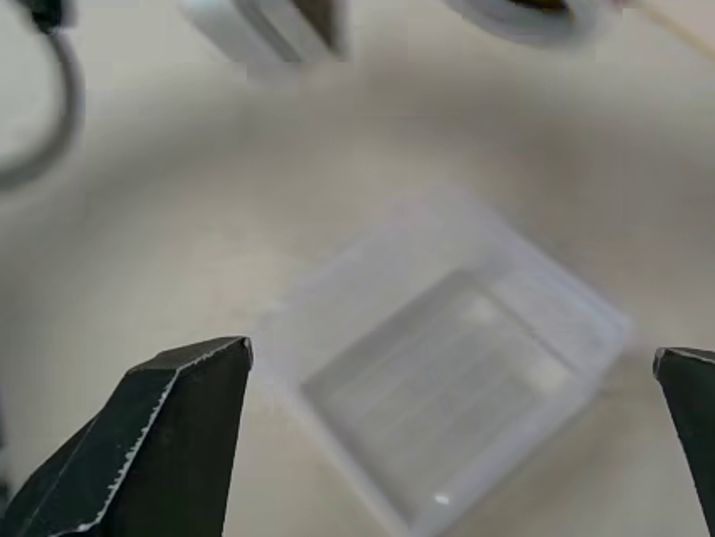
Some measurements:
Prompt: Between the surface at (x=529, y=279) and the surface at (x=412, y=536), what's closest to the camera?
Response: the surface at (x=412, y=536)

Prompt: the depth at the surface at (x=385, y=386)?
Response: ~10.7 inches

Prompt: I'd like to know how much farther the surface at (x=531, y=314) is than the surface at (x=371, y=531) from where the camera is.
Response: ~1.6 inches

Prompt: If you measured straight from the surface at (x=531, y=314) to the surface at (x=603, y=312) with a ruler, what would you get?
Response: ~1.2 inches

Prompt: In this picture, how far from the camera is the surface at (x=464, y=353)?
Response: ~10.8 inches

